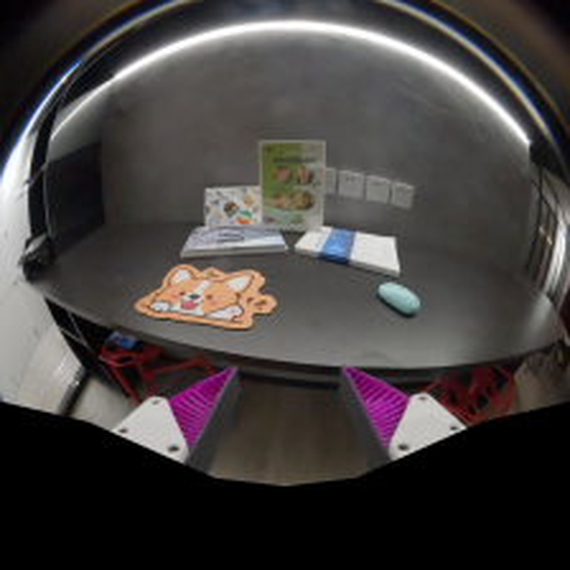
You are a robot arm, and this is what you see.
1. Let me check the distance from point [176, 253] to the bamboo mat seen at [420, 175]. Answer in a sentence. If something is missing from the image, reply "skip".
skip
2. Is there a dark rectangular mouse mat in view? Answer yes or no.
No.
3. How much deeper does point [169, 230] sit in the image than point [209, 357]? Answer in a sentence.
Along the viewing axis, point [169, 230] lies beyond point [209, 357] by 17.5 inches.
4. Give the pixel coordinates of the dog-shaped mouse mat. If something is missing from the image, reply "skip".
[207, 296]
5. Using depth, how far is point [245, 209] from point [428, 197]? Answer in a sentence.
A string stretched from point [245, 209] to point [428, 197] would measure 27.9 inches.
